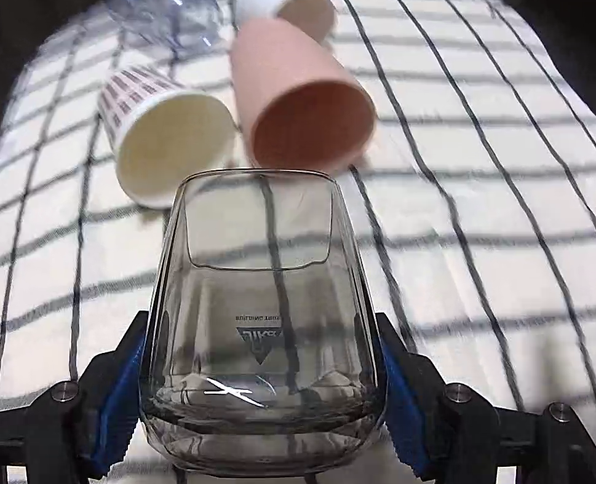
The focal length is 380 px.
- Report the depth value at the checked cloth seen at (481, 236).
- 207 mm
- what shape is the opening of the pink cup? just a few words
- round, like a circle
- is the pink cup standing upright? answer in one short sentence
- no, it's lying on its side.
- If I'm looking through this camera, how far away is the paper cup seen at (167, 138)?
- 191 mm
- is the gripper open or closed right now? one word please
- open
